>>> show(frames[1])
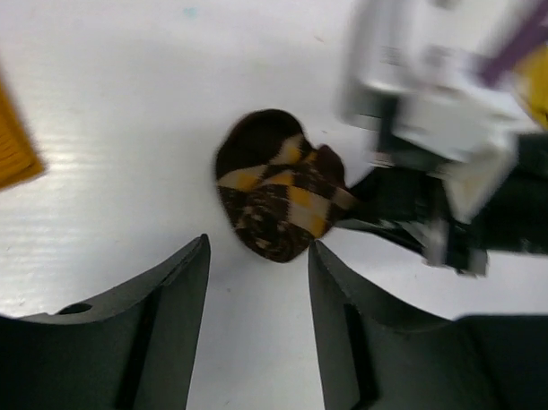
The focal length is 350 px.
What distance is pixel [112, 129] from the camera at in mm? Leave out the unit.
212
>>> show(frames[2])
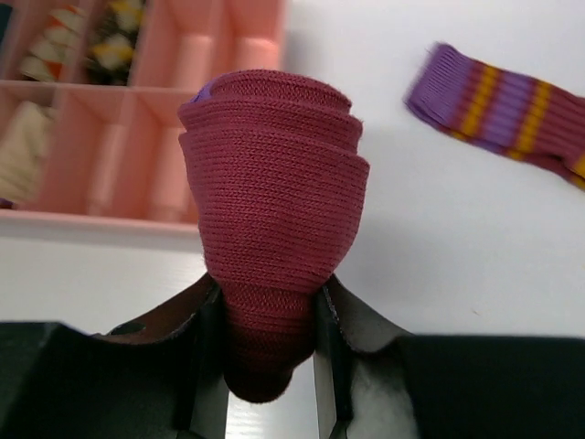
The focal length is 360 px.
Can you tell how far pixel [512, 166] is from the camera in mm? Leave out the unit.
336
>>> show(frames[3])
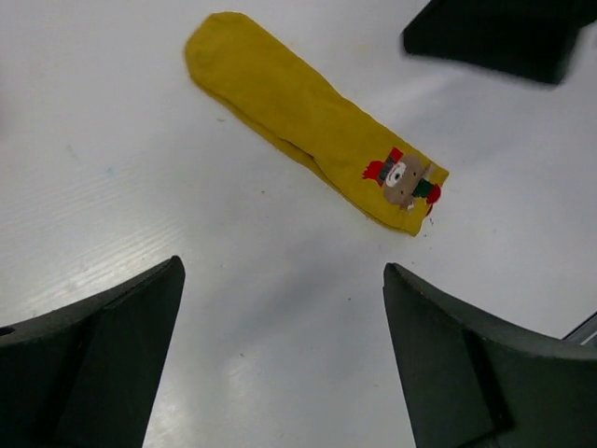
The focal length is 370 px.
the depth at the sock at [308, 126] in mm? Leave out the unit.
337
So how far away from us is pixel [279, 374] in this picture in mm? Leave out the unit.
318
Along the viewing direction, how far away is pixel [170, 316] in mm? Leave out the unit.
136
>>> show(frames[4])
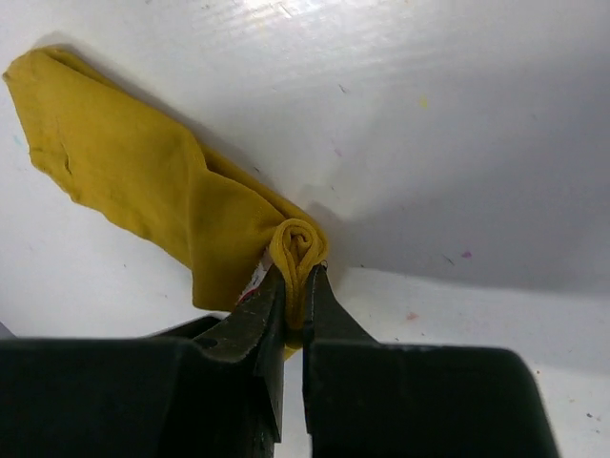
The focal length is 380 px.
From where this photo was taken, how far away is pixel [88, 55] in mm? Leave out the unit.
145
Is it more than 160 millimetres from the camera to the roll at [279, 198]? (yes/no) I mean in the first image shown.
Yes.
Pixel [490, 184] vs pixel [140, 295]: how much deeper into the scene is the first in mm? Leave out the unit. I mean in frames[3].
283
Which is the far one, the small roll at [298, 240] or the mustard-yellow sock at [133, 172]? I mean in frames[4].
mustard-yellow sock
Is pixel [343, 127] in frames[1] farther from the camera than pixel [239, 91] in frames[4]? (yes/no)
Yes.
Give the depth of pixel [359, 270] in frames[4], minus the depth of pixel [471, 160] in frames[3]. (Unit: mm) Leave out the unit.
-241
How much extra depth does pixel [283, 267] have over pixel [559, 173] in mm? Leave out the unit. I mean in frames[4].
32
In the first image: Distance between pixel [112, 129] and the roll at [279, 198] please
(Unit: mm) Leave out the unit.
110
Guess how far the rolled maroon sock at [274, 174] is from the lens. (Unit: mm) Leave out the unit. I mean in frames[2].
100
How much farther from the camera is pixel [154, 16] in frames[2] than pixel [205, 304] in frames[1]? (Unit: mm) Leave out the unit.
86
